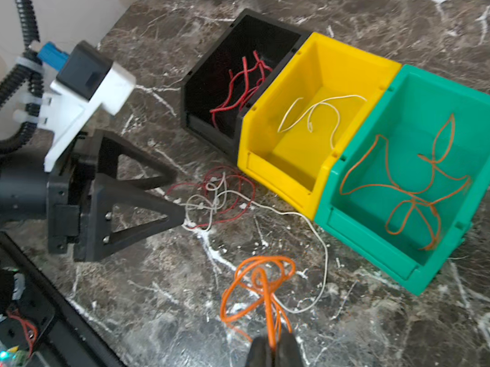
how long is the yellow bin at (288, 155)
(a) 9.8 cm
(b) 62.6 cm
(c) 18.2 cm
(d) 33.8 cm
(c) 18.2 cm
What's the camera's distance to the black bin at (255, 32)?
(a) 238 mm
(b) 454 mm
(b) 454 mm
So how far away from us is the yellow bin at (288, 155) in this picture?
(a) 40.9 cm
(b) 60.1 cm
(a) 40.9 cm
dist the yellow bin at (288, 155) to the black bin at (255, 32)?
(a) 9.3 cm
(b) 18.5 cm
(b) 18.5 cm
